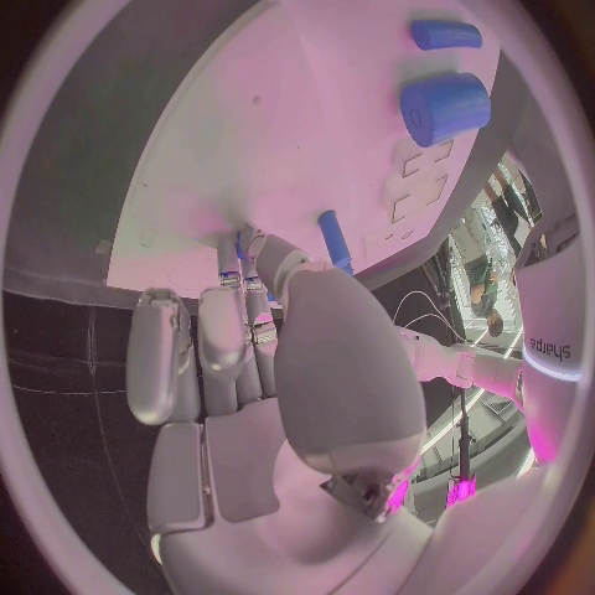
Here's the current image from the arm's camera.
Input: Pick the nearer of the spot at pixel [420, 246] and the upright peg at [334, 239].
(1) the upright peg at [334, 239]
(2) the spot at pixel [420, 246]
Output: (1) the upright peg at [334, 239]
Input: Which of these is closer to the viewer: the spot at pixel [179, 140] or the spot at pixel [197, 229]?
(1) the spot at pixel [197, 229]
(2) the spot at pixel [179, 140]
Output: (2) the spot at pixel [179, 140]
Input: Give me the range from the camera to the spot at pixel [184, 205].
(1) 3.7 inches
(2) 5.7 inches
Output: (1) 3.7 inches
Input: Any idea how far the spot at pixel [166, 231] is from the upright peg at [334, 239]?
(1) 3.1 inches
(2) 5.3 inches
Output: (2) 5.3 inches
Input: Estimate depth: the spot at pixel [233, 166].
(1) 3.5 inches
(2) 6.5 inches
Output: (1) 3.5 inches
Input: Say the depth of the spot at pixel [166, 231].
(1) 14.0 inches
(2) 7.6 inches
(3) 4.2 inches
Output: (3) 4.2 inches
